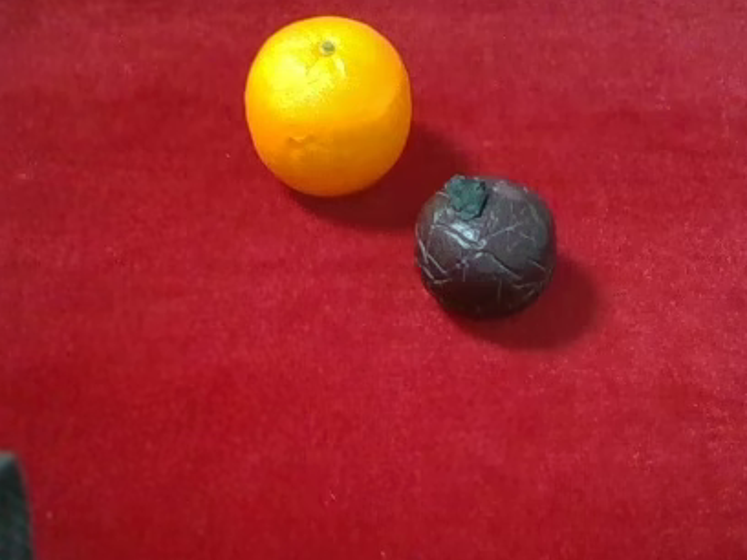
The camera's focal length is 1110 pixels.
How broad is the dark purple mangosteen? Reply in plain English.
I'd say 5.5 centimetres.
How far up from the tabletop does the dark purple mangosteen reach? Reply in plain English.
Its top is 5.3 centimetres up.
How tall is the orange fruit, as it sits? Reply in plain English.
Its top is 7.1 centimetres up.
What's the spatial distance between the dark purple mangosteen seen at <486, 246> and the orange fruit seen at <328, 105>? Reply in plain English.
9.0 centimetres or so.
